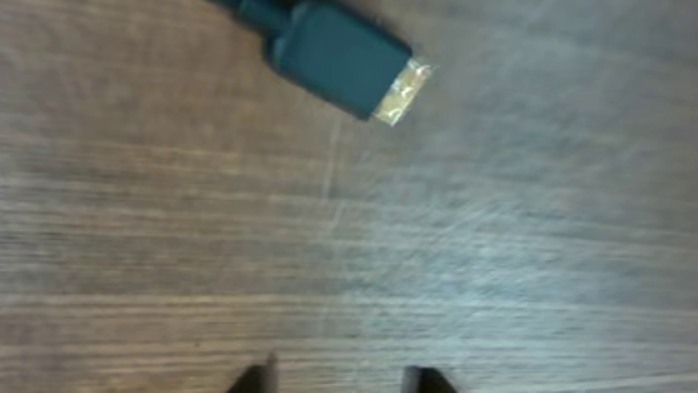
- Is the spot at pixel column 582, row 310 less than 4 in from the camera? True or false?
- false
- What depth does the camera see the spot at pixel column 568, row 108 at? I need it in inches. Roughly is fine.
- about 5 in
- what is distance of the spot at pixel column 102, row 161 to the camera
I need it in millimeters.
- about 101 mm
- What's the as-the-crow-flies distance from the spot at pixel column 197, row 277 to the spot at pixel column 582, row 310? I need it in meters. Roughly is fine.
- about 0.10 m
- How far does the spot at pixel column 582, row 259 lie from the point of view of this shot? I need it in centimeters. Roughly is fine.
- about 15 cm
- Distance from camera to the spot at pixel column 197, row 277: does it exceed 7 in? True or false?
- false
